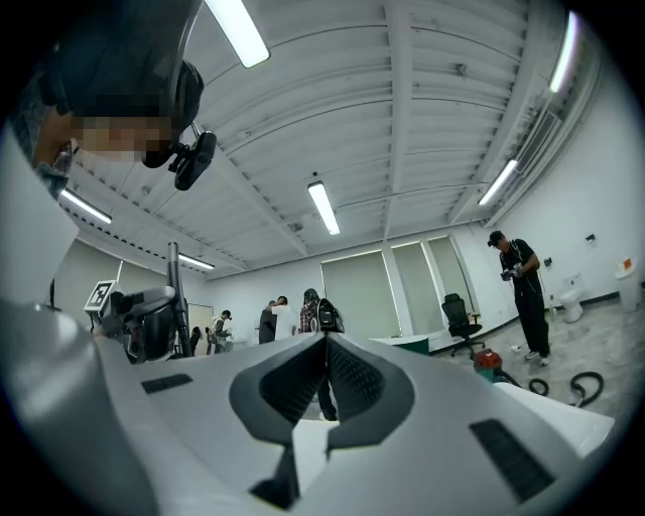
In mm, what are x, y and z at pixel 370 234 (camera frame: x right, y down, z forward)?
(1087, -535, 3524)

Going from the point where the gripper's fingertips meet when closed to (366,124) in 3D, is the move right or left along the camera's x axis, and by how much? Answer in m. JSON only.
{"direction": "right", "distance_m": 0.468}

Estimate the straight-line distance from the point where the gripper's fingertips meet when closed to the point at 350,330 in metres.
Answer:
3.547

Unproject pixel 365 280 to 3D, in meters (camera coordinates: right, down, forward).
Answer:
(0.966, 0.576, 3.536)

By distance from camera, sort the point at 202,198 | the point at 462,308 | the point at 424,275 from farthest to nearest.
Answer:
1. the point at 424,275
2. the point at 462,308
3. the point at 202,198

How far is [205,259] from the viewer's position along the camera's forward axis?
3.593 m

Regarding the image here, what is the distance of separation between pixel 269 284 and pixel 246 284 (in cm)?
79.1

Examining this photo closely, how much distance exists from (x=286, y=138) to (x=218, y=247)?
2.921 m

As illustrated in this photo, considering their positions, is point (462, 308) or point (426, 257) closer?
point (462, 308)

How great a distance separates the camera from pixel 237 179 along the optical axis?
1593 millimetres

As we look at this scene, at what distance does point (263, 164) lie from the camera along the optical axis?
1655mm

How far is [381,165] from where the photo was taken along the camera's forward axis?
1.875 meters

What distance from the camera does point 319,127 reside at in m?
1.350

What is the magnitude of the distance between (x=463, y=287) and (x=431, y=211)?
194.3 cm

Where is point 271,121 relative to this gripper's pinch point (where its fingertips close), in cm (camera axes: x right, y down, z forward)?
(-54.3, -144.8, 110.0)

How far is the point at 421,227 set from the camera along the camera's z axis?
3240mm

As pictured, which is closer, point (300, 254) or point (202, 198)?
point (202, 198)

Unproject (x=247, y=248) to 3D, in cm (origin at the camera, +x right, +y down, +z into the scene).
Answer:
(-186.0, -19.7, 340.2)

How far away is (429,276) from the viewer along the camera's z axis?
3.128 meters

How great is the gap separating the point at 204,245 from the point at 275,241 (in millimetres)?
1677

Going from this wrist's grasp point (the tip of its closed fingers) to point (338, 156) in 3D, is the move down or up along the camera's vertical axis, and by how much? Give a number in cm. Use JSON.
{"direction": "up", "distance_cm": 131.9}

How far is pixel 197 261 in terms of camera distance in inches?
110.97

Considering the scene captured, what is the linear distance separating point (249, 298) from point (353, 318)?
281.5 cm

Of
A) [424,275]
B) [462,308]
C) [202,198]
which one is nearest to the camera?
[202,198]

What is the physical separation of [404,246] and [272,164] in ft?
11.004

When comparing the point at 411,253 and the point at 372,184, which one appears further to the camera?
the point at 411,253

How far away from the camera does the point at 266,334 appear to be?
2947 millimetres
